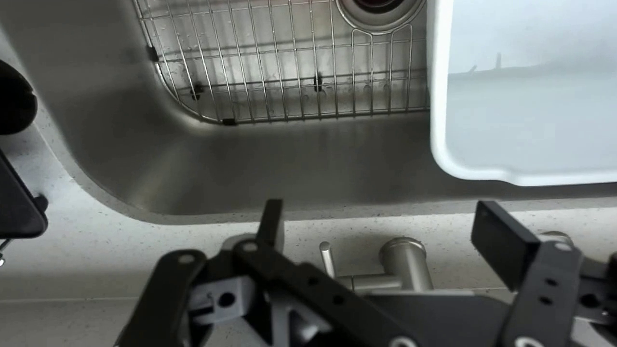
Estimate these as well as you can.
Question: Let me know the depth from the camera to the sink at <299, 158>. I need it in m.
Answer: 0.493 meters

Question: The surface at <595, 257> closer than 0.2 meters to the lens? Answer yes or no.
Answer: No

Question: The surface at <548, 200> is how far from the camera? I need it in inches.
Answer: 14.8 inches

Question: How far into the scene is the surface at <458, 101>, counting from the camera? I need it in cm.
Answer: 47.1 centimeters

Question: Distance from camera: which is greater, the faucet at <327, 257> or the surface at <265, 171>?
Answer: The surface at <265, 171>

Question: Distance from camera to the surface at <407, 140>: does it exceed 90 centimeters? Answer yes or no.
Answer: No

